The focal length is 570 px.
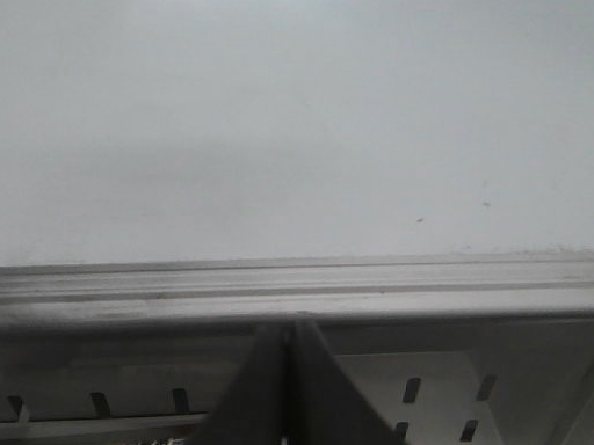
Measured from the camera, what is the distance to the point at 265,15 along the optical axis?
0.678 feet

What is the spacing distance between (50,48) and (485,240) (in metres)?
0.169

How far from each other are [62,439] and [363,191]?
7.97 inches

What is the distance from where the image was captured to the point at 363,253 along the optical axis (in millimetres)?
203

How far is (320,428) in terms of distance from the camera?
7.7 cm

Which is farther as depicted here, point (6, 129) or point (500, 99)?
point (500, 99)

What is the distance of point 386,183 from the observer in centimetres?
20.8

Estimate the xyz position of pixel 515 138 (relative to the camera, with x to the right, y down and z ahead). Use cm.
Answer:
(8.2, -3.2, 21.4)

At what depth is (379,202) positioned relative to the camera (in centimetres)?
20.8

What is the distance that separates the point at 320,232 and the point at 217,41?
0.078 meters

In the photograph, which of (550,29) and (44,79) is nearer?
(44,79)

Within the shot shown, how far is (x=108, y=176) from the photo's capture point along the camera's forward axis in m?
0.196

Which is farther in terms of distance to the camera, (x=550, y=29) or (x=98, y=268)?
(x=550, y=29)

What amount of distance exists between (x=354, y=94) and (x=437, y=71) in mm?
33

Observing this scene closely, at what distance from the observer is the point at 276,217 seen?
0.203 meters

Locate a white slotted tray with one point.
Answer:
(442, 410)

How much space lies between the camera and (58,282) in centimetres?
18.8

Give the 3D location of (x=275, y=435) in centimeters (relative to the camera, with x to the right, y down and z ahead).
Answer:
(-0.3, 2.8, 7.6)
